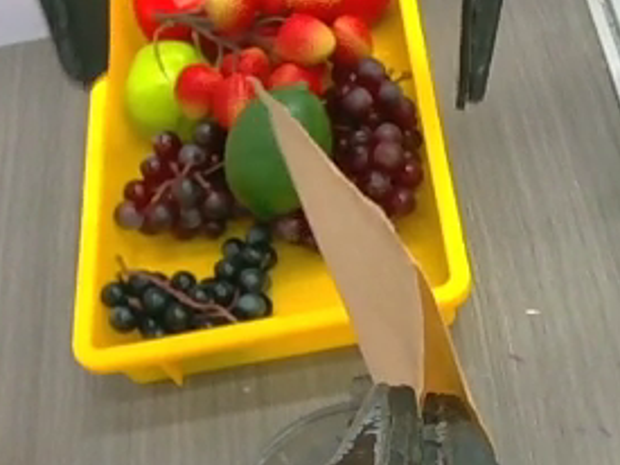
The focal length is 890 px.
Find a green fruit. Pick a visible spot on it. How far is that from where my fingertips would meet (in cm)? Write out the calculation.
Where the fingertips would meet: pixel (417, 411), depth ≈ 14.9 cm
Green fruit: pixel (152, 104), depth ≈ 63.3 cm
Ahead = object depth − fingertip depth = 63.3 − 14.9 = 48.4 cm
Right of the fingertips ≈ -20.1 cm
Down from the fingertips ≈ -16.0 cm
Total distance = √(ahead² + right² + down²) = √(48.4² + (-20.1)² + (-16.0)²) = 54.8 cm
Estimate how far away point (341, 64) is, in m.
0.61
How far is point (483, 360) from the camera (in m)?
0.57
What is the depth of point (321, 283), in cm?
60.7
